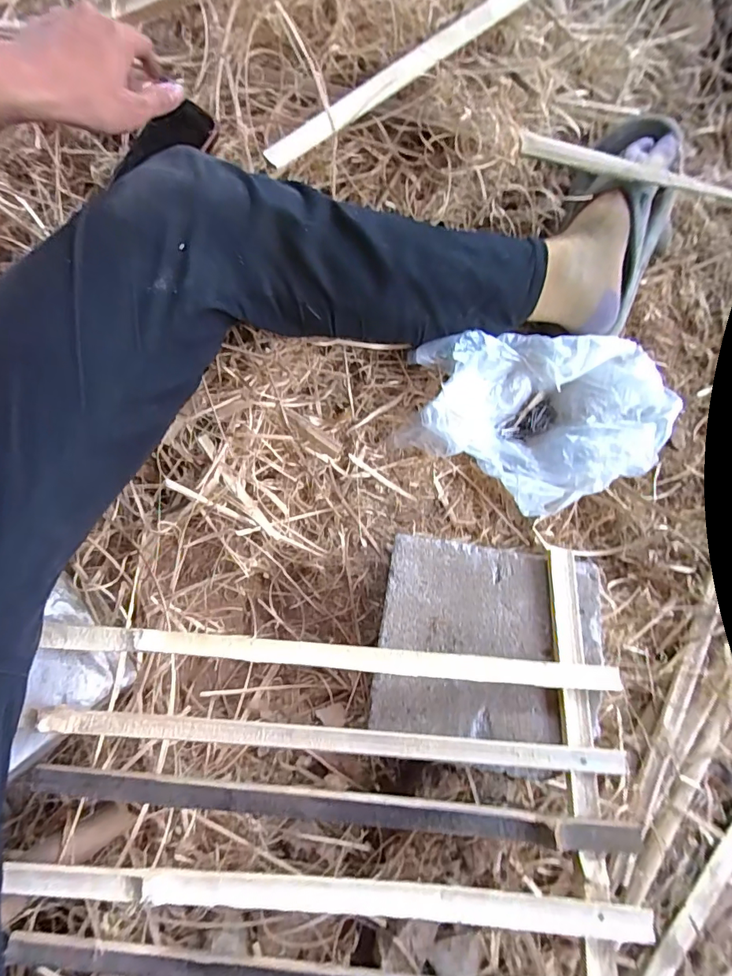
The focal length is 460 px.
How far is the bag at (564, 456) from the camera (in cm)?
53.6
